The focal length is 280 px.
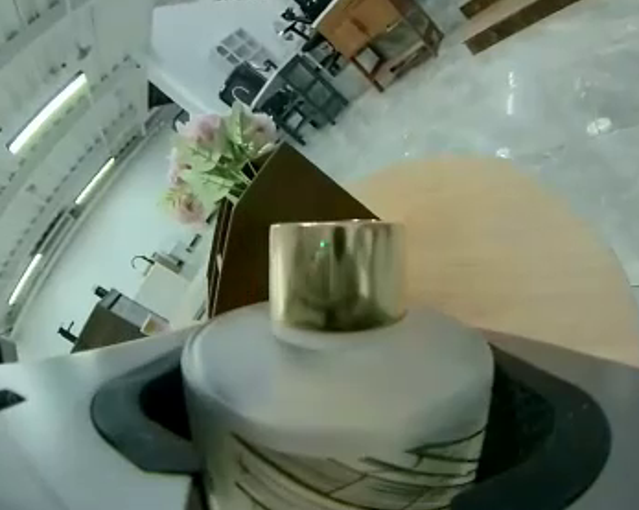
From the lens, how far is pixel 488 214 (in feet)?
0.52

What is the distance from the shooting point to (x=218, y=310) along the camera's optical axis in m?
0.19

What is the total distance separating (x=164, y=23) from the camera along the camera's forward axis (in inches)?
126.58

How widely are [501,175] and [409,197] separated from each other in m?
0.08

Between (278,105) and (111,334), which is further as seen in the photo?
(278,105)

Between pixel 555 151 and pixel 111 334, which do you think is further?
pixel 111 334

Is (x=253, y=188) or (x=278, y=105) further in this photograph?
(x=278, y=105)

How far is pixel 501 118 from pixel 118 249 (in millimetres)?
6606

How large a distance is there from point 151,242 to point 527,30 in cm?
667.2

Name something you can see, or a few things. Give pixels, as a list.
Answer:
- white bottle (336,389)
- gold cap (336,273)

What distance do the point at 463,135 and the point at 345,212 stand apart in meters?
0.98

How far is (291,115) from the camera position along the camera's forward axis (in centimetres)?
313.7

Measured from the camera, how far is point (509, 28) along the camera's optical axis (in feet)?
2.80

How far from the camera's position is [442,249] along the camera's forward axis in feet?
0.57

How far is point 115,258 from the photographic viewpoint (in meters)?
5.19

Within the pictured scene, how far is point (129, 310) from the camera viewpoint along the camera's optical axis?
1.86 metres

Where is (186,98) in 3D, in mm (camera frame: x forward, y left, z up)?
(3618, 2119, 2313)

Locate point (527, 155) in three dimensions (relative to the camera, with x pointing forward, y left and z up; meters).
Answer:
(0.631, -0.598, 0.258)
